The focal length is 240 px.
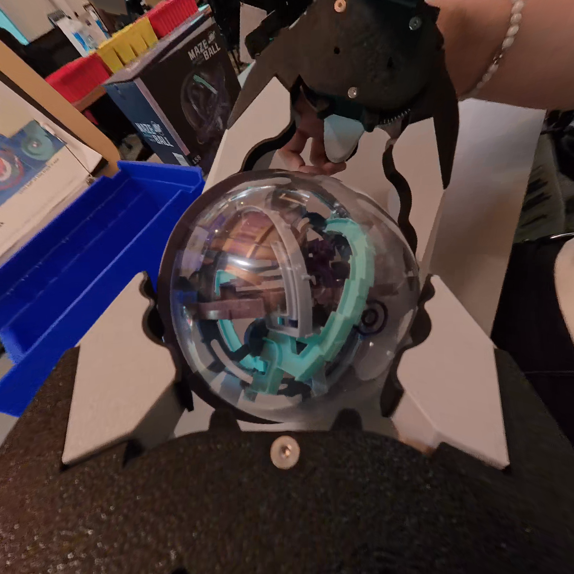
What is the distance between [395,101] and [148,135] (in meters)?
0.520

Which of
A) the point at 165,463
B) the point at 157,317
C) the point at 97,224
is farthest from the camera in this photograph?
the point at 97,224

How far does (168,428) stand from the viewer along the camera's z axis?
0.066 meters

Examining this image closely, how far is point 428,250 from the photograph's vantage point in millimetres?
152

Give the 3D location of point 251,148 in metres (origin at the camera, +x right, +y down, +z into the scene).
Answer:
(-0.022, -0.086, 0.149)

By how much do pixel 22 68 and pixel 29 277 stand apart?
287 mm

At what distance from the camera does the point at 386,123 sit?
0.146 m

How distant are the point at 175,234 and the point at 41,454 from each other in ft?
0.328

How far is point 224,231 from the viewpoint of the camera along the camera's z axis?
122 mm

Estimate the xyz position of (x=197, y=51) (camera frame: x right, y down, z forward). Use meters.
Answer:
(-0.143, -0.376, 0.385)

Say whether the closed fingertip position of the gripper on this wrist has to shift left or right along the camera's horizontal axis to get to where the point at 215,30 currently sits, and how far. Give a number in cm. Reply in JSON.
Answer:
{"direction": "left", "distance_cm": 11.6}

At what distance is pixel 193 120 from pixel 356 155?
29.2cm

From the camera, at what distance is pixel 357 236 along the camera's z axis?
116 millimetres

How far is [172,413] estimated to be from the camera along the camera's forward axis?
6.7 centimetres

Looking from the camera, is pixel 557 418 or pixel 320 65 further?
pixel 557 418

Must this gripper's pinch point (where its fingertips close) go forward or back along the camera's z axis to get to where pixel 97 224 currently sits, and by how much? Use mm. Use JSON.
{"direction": "forward", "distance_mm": 222}

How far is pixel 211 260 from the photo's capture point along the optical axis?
12.1 centimetres

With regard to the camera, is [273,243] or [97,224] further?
[97,224]

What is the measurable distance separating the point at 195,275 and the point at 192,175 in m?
0.218

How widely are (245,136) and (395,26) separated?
0.315 ft

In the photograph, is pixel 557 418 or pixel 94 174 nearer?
pixel 557 418

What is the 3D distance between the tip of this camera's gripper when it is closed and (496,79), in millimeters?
236

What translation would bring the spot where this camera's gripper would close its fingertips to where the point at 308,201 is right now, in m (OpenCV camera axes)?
(0.011, -0.029, -0.031)

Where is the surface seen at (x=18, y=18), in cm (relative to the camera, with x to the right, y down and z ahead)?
(-513.5, -515.3, 461.4)

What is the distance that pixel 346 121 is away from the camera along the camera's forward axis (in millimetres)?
156

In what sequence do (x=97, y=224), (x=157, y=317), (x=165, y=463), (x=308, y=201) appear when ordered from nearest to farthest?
(x=165, y=463) < (x=157, y=317) < (x=308, y=201) < (x=97, y=224)

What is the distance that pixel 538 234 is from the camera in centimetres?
61.2
